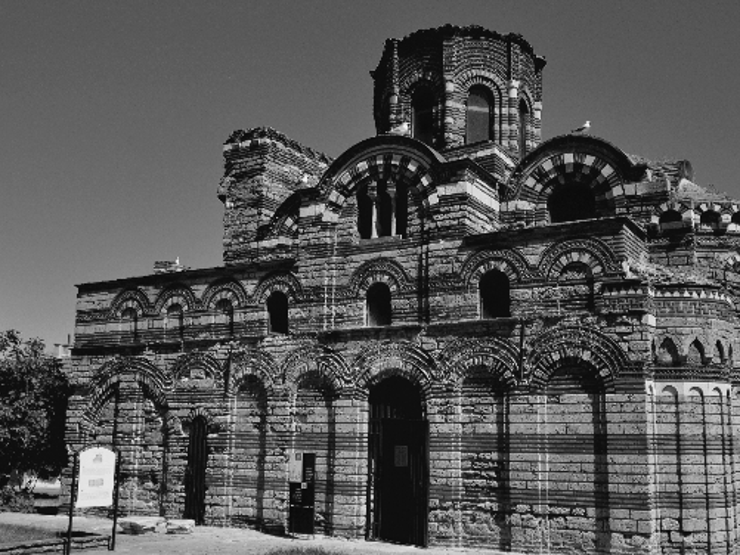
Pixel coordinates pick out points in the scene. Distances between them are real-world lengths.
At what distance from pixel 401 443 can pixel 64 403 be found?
31.9ft

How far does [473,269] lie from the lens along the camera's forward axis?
1638cm

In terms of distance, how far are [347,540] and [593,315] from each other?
6.03 meters

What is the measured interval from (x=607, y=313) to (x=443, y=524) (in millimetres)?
4684

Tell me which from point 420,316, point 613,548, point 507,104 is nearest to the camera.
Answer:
point 613,548

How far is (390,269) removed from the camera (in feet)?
56.8

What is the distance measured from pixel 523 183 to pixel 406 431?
5628 mm

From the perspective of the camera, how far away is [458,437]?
15.9 meters

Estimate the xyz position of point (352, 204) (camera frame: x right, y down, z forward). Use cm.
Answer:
(-36, -149, 1841)

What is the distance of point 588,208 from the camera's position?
1811 cm

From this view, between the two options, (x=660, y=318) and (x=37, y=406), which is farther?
(x=37, y=406)

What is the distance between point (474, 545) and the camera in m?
15.5

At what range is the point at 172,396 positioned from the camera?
19453 millimetres

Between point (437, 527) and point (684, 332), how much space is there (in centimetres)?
542

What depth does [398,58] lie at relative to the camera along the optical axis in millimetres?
22101

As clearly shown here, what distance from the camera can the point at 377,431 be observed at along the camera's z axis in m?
16.9

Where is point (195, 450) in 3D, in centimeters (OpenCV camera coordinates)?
(-363, 362, 1895)

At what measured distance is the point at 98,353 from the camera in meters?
20.8

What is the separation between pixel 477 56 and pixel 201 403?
33.3ft

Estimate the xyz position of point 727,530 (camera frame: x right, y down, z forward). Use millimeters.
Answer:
(5828, 4128, 14537)

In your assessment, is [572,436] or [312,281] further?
[312,281]

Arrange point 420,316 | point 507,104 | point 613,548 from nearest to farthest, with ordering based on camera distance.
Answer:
point 613,548 < point 420,316 < point 507,104

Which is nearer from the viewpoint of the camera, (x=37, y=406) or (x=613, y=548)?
(x=613, y=548)
